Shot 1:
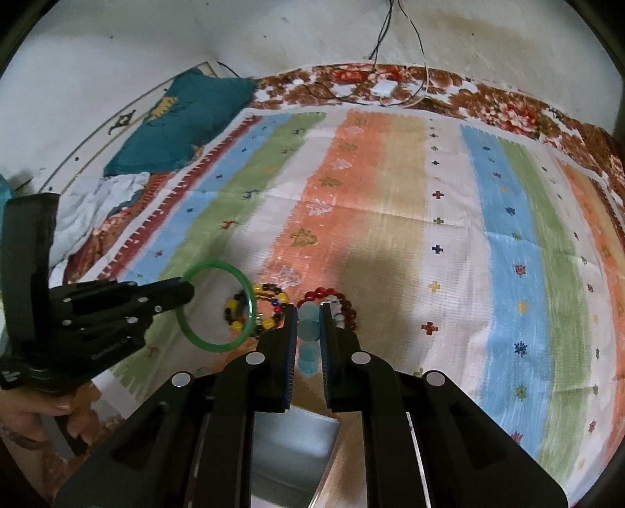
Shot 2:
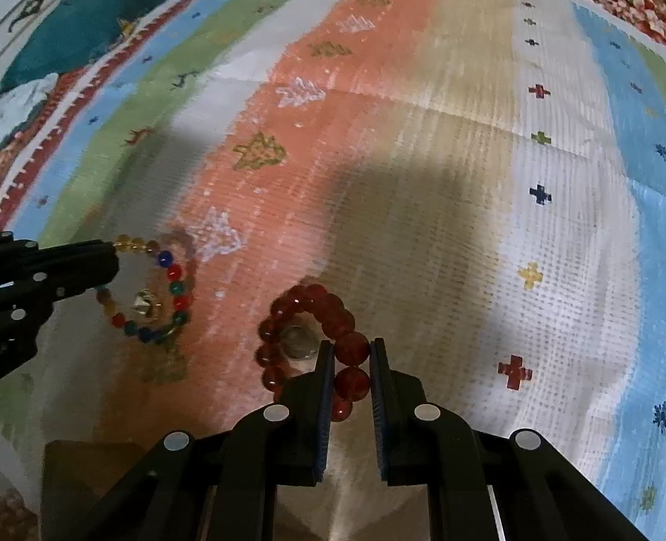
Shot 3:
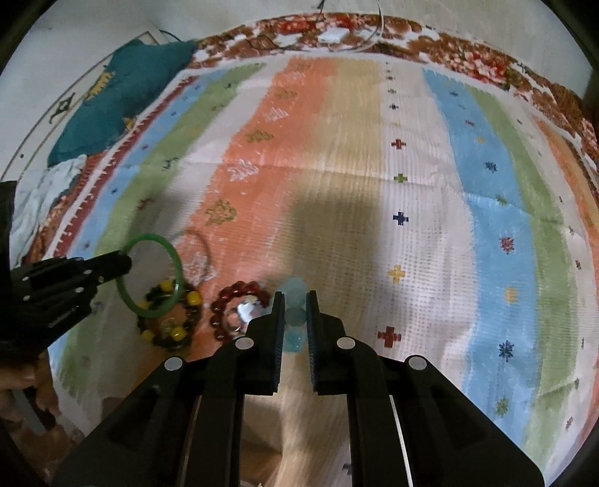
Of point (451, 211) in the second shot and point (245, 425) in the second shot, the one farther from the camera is point (451, 211) in the second shot.
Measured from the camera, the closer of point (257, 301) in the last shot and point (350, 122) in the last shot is point (257, 301) in the last shot.
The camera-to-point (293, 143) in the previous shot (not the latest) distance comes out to 0.214m.
